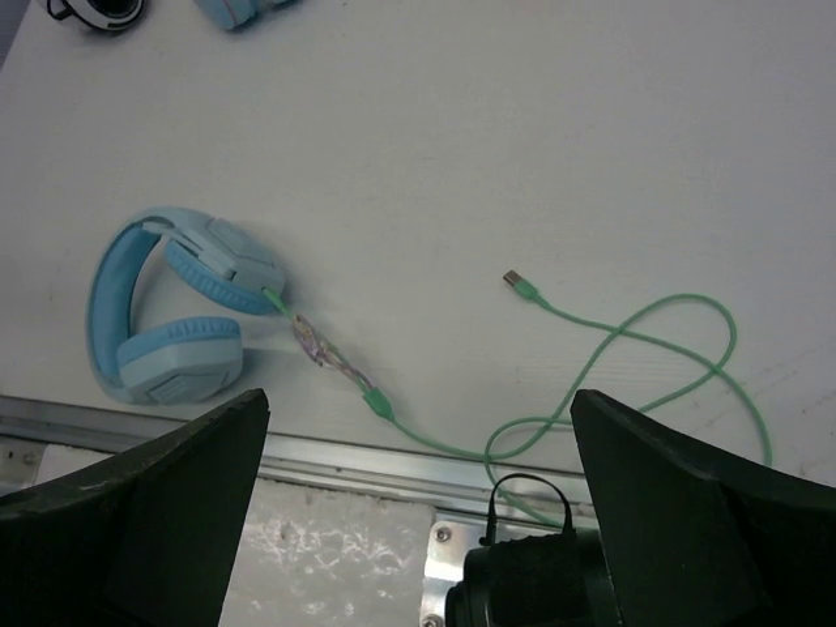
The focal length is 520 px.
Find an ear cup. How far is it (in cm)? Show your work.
Location: (216, 288)
Edge pixels: (165, 253), (264, 314)
Span in the image = sqrt((264 - 165)^2 + (314 - 253)^2) = 116 px
Actual span: about 9.9 cm
Depth = focal length * actual span / span in the image = 520 * 9.9 / 116 = 44.4 cm
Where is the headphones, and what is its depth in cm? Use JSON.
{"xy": [184, 359], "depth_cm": 38.8}
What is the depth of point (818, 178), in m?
0.385
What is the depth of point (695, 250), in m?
0.395
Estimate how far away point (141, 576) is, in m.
0.082
